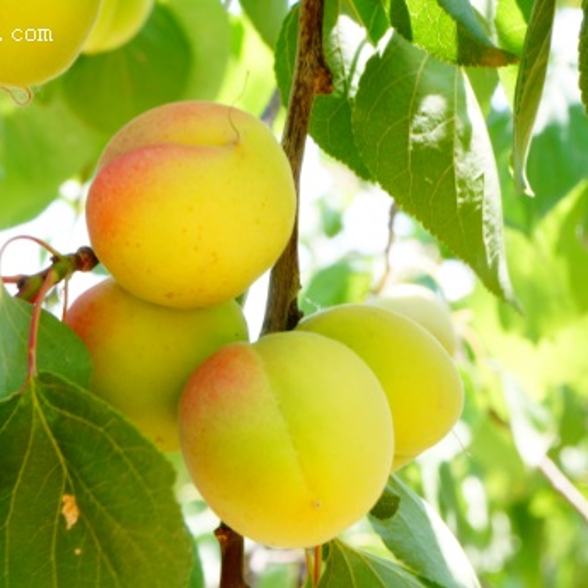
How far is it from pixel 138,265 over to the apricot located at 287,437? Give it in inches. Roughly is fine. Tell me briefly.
It comes to 2 inches.
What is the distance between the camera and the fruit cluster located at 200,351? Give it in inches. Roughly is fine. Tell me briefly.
Depth: 15 inches.
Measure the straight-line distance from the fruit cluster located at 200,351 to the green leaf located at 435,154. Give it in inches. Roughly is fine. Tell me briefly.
They're about 3 inches apart.
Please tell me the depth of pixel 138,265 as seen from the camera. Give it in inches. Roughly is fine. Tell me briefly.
It's about 14 inches away.
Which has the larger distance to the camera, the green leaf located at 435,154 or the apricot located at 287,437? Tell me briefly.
It's the green leaf.
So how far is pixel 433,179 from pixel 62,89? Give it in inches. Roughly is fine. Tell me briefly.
roughly 8 inches
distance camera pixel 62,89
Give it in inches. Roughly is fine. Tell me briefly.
Pixel 62,89 sits about 23 inches away.
